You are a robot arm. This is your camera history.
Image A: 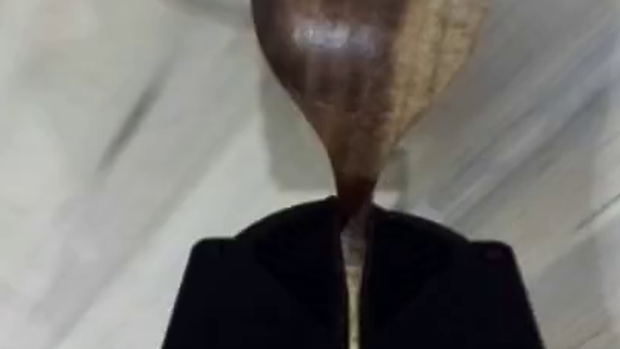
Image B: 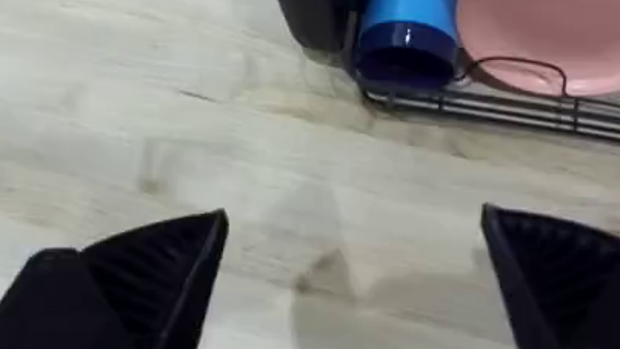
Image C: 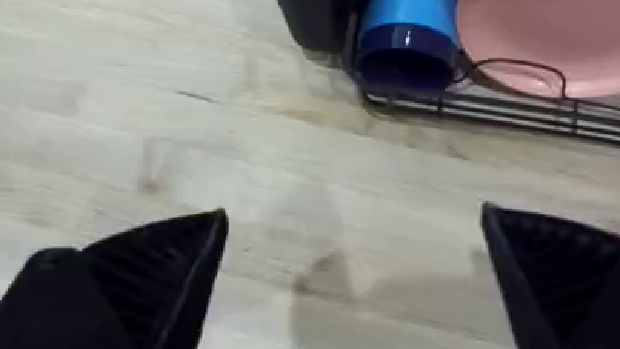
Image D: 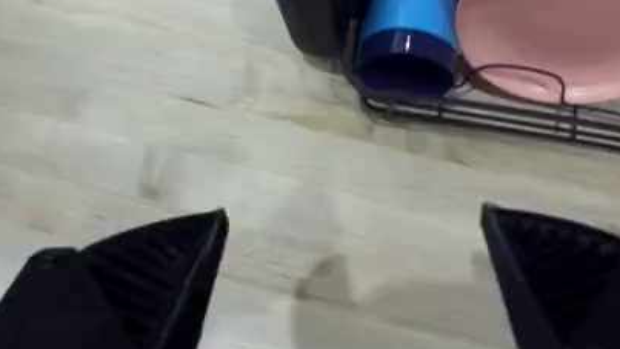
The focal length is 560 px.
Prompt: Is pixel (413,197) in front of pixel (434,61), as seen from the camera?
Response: no

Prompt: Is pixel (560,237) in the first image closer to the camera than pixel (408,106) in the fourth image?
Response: yes

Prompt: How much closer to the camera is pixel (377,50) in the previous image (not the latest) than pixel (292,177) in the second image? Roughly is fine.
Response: 3 in

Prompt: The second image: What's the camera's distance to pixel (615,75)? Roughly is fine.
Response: 16 in

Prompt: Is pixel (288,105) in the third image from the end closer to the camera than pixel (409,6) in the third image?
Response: no

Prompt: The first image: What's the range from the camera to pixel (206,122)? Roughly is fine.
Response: 9 in

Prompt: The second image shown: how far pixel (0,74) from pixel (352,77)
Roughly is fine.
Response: 12 in

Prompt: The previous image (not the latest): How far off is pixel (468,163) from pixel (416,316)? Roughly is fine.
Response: 5 in

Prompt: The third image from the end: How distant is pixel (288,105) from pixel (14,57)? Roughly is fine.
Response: 10 in

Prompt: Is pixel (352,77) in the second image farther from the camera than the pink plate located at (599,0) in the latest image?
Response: yes

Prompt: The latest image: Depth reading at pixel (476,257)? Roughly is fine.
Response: 17 in

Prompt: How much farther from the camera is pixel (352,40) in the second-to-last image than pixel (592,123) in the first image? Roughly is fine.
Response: 10 in

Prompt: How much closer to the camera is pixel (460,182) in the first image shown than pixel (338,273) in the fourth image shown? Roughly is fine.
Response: 9 in

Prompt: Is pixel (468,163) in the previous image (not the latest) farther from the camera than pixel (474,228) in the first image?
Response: yes

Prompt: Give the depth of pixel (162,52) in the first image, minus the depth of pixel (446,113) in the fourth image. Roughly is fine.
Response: -10 in

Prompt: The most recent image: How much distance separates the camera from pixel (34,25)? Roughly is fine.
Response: 20 in

